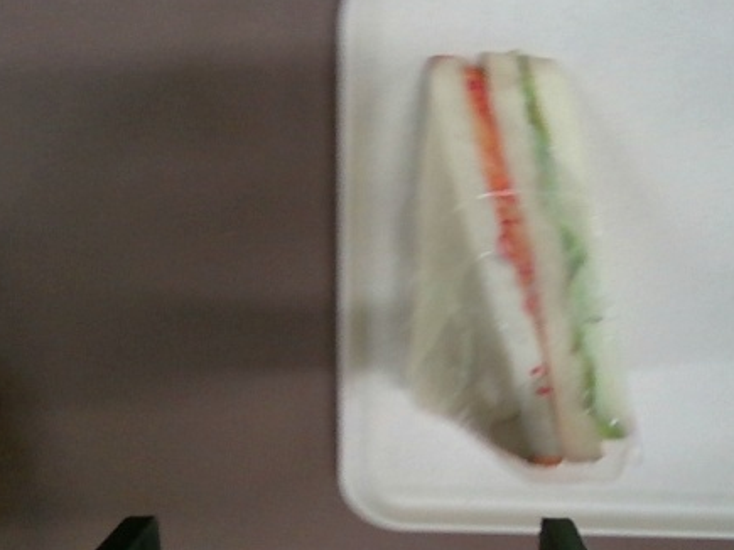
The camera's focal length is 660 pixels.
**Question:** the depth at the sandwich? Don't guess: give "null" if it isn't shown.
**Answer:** Depth: 255 mm.

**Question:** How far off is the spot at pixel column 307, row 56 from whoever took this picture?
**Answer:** Somewhere near 258 mm.

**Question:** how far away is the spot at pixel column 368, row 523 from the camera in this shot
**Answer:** Close to 340 mm.

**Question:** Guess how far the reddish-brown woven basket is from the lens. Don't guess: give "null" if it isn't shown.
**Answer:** null

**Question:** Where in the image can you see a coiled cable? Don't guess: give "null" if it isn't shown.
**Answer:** null

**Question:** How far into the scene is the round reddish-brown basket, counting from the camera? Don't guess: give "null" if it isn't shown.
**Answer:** null

